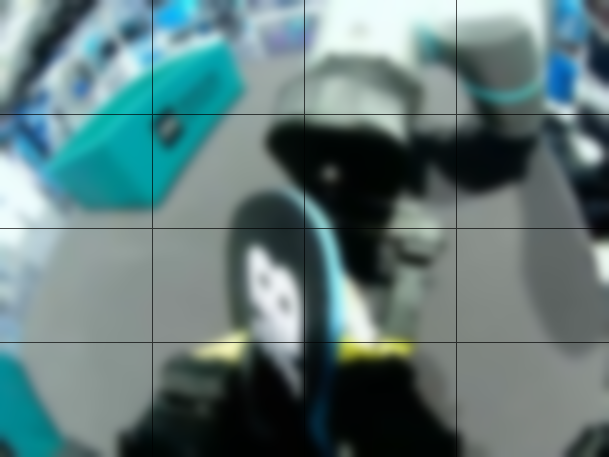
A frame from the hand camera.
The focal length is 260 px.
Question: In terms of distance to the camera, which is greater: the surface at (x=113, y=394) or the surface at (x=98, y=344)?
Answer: the surface at (x=98, y=344)

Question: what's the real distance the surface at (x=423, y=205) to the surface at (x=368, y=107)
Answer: 18.9 centimeters

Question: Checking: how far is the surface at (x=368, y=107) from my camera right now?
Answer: 8.7 centimeters

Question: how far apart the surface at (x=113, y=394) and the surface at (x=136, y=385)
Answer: 4.6 centimeters

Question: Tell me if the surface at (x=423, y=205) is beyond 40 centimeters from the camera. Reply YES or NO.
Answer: NO

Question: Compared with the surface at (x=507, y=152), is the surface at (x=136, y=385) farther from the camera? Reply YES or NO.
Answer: NO

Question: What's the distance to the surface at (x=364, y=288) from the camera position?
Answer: 21.0 centimeters

